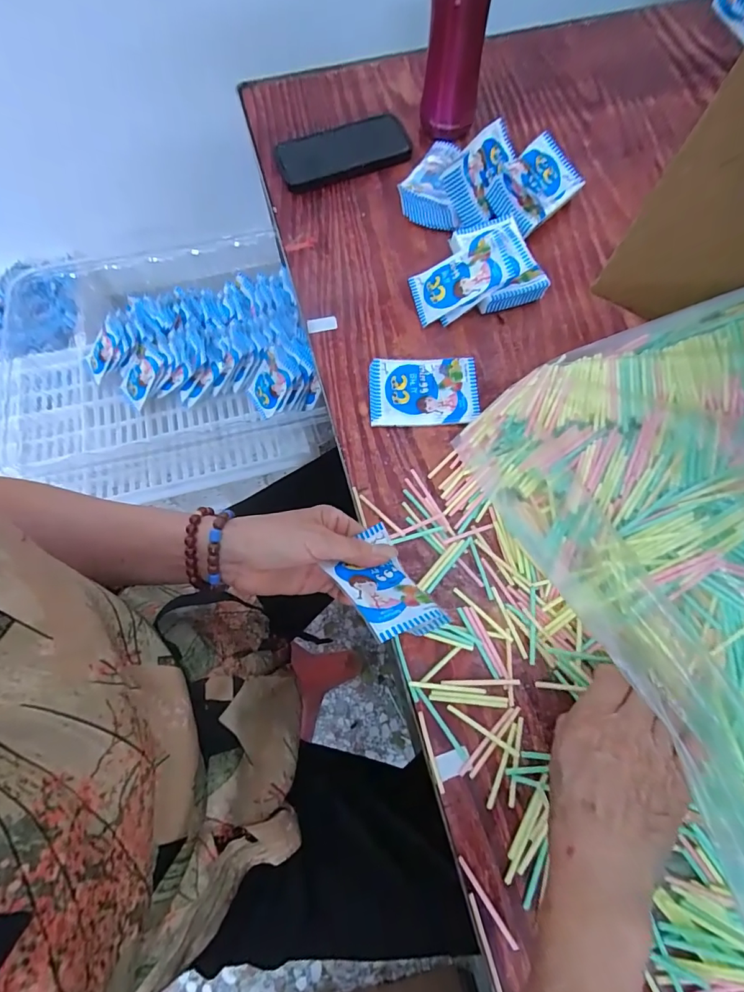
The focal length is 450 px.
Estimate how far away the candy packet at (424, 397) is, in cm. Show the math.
Opposite edges: (368, 394), (478, 392)
Actual size across the view ~ 11.2 cm
Size in the image = sqrt((478 - 368)**2 + (394 - 392)**2) = 110 px
Distance = focal length * actual size / size in the image = 450 * 11.2 / 110 = 45.8 cm
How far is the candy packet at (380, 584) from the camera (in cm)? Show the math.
Opposite edges: (359, 534), (428, 632)
Actual size across the view ~ 8.7 cm
Size in the image = sqrt((428 - 359)**2 + (632 - 534)**2) = 120 px
Distance = focal length * actual size / size in the image = 450 * 8.7 / 120 = 32.6 cm
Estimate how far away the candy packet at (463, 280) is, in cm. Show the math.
Opposite edges: (416, 313), (515, 260)
Actual size across the view ~ 11.9 cm
Size in the image = sqrt((515 - 416)**2 + (313 - 260)**2) = 112 px
Distance = focal length * actual size / size in the image = 450 * 11.9 / 112 = 47.8 cm
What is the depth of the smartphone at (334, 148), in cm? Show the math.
Opposite edges: (278, 171), (407, 135)
Actual size across the view ~ 17.0 cm
Size in the image = sqrt((407 - 278)**2 + (171 - 135)**2) = 134 px
Distance = focal length * actual size / size in the image = 450 * 17.0 / 134 = 57.1 cm
